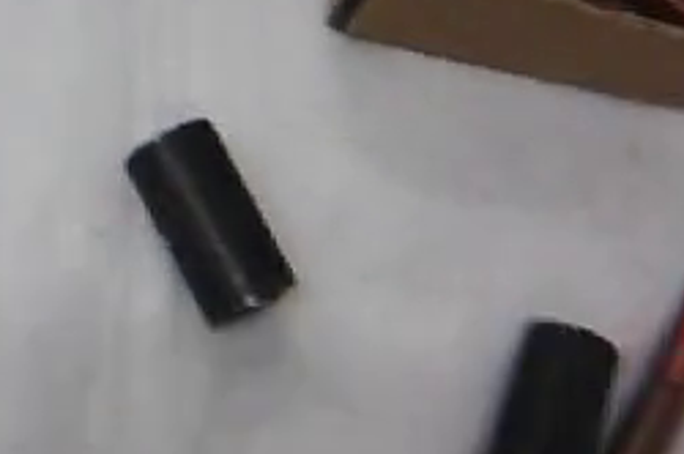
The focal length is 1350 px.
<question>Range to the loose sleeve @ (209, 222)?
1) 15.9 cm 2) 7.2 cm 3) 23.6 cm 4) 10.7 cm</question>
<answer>3) 23.6 cm</answer>
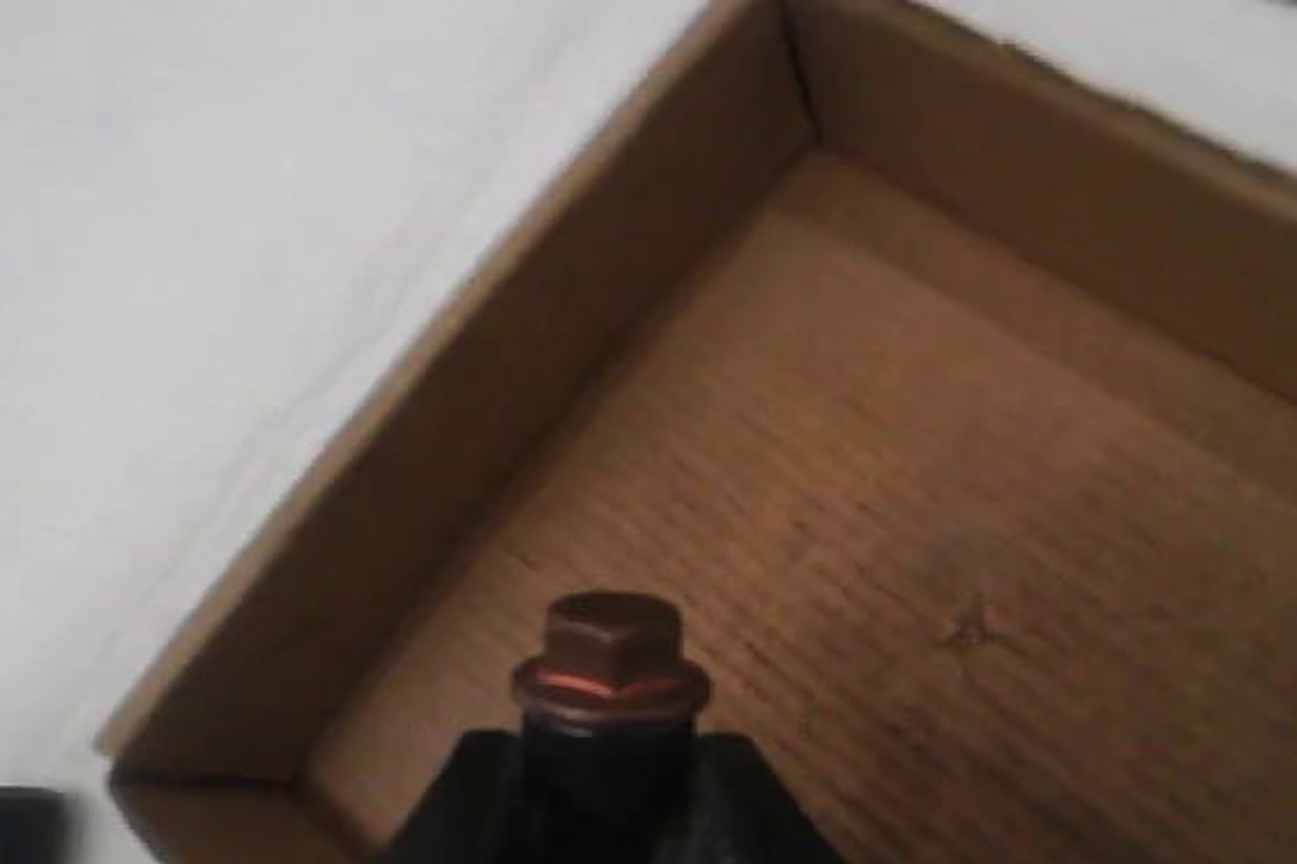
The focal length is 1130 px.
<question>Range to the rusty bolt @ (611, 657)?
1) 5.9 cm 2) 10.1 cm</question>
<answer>2) 10.1 cm</answer>
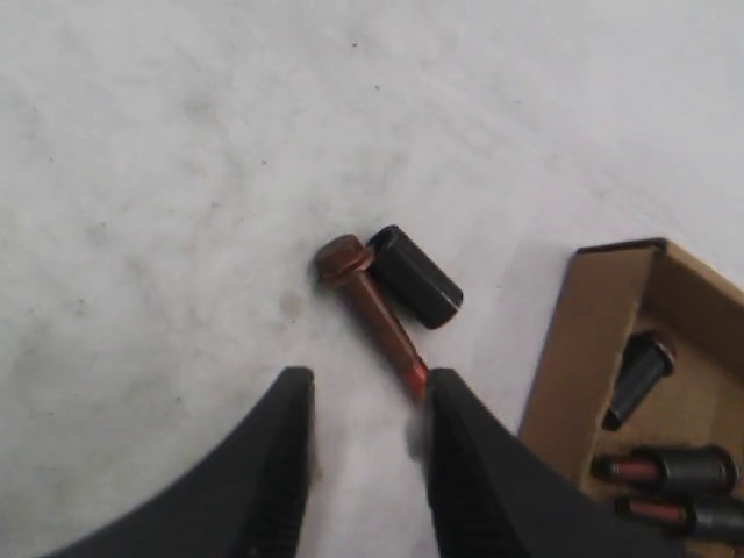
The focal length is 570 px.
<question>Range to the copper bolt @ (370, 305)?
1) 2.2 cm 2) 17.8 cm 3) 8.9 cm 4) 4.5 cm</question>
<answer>2) 17.8 cm</answer>
